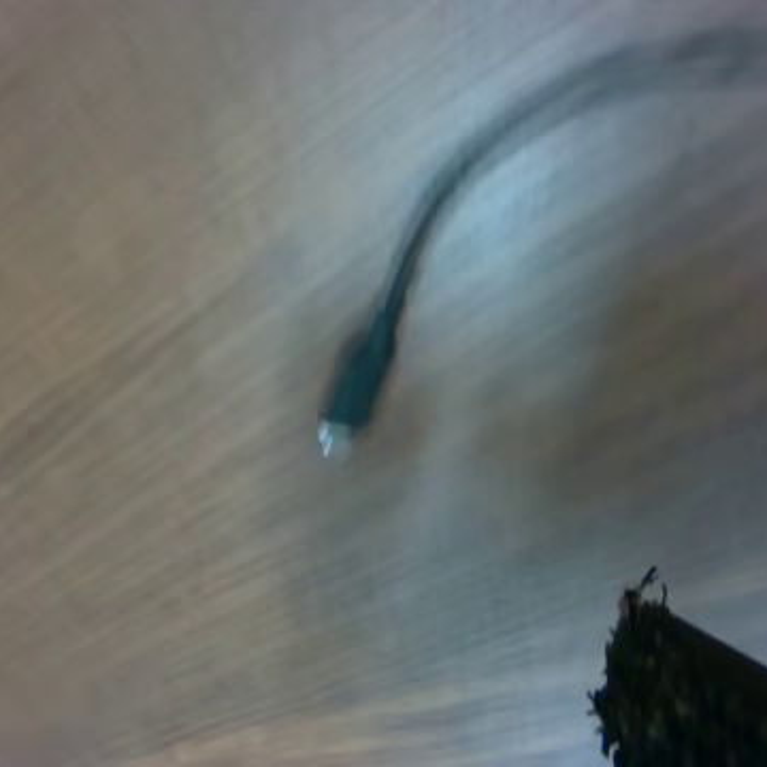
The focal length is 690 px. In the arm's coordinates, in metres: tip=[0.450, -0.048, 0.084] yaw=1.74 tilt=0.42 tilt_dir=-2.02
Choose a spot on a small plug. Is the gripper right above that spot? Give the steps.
Small plug: pixel (369, 352)
Spot straight below the gripper: (414, 455)
Error right in the image ~ -0.013 m
Error up in the image ~ 0.026 m
Image right, in the arm's axes = (cos(yaw), sin(yaw)) = (cos(1.74), sin(1.74)) = (-0.168, 0.986)
Image up, in the arm's axes = (-sin(yaw), cos(yaw)) = (-0.986, -0.168)
Move = error right * image right + error up * image up = -0.013 * (-0.168, 0.986) + 0.026 * (-0.986, -0.168) = (-0.023, -0.017) m
New position = tip + move = (0.450, -0.048) + (-0.023, -0.017) = (0.427, -0.065) m
Distance to move = sqrt((-0.023)**2 + (-0.017)**2) = 0.029 m
Lined up (within 0.02 m)? 0.029 >= 0.02, so no
